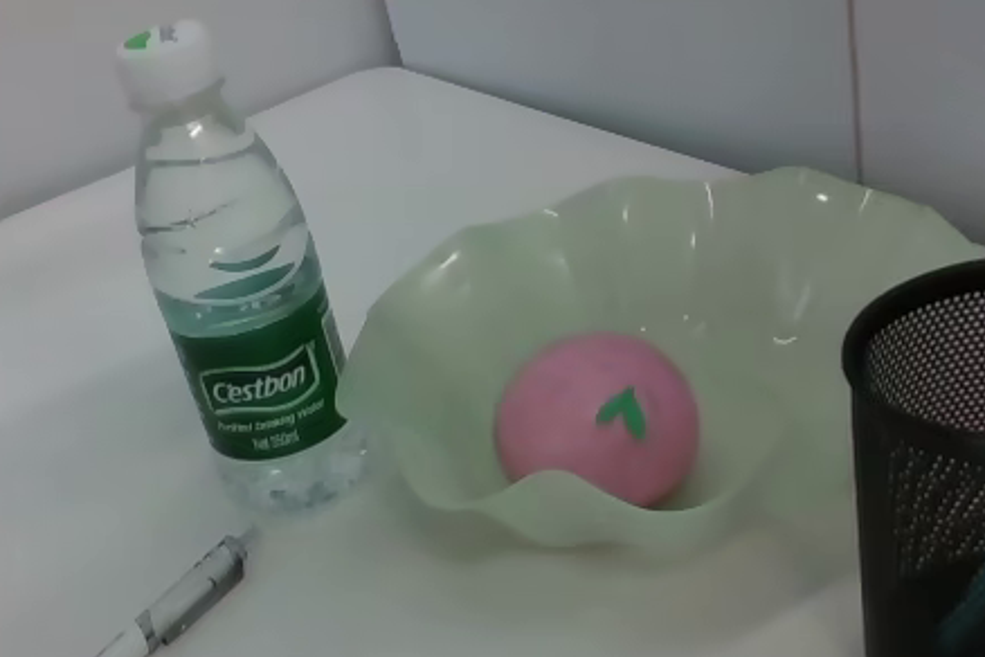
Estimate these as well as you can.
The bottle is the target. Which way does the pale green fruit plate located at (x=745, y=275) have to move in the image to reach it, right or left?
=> Left.
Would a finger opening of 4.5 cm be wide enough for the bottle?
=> Nope.
